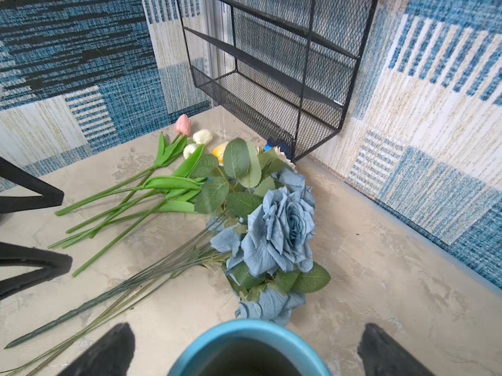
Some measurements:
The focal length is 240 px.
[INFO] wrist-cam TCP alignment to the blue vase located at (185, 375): 2.3 cm to the left, 0.9 cm down.
